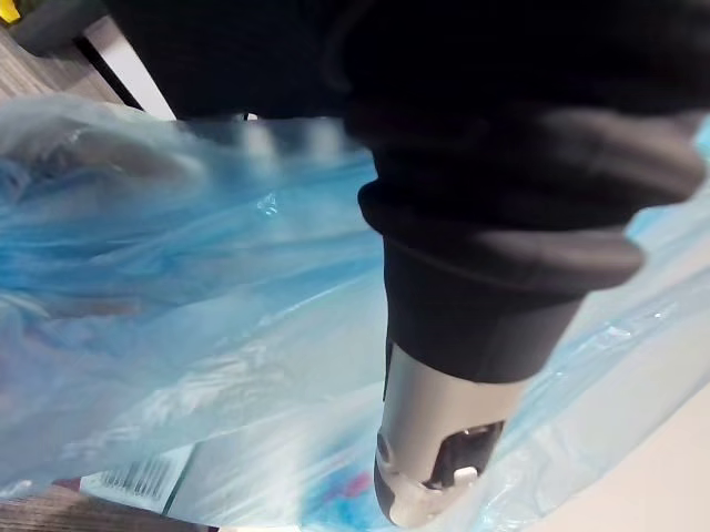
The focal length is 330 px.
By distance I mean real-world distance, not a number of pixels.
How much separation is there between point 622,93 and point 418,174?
57 mm

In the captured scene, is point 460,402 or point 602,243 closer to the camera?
point 602,243

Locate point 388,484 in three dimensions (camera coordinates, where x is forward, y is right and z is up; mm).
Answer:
(107, 8, -67)

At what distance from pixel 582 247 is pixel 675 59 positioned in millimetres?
50

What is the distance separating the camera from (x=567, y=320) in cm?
7.9

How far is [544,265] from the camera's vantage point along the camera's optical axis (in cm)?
8.6

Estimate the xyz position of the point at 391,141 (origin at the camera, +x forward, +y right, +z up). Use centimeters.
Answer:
(6.1, 0.5, 2.5)

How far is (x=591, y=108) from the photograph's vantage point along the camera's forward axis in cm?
7.3

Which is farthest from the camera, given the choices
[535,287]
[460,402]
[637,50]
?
[460,402]

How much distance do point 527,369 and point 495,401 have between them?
20mm

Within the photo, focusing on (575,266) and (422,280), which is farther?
(422,280)

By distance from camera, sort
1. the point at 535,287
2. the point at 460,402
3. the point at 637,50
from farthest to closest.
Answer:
the point at 460,402, the point at 535,287, the point at 637,50

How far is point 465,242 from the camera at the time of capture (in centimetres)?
10.0

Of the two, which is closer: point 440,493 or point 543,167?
point 543,167

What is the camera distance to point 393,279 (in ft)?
0.29

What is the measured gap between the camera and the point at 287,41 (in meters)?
0.08

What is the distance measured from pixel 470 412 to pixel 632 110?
11.1 cm

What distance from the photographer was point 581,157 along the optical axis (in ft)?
0.26

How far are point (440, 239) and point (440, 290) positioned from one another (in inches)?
0.69

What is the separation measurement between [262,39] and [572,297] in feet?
0.32

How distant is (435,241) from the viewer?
4.13 inches

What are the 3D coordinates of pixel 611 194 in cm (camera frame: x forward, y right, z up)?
(8.5, 6.3, 2.1)

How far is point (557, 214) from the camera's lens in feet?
0.27
